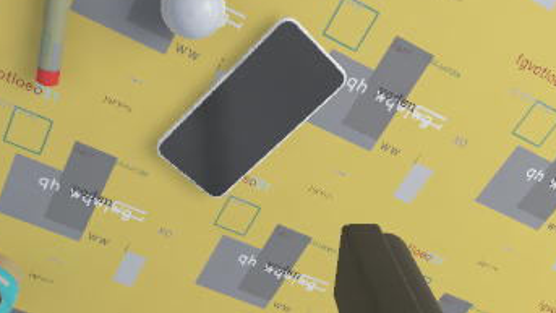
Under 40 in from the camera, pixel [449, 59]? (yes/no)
Yes.

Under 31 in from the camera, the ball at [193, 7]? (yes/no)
Yes.

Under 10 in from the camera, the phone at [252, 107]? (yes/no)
No.

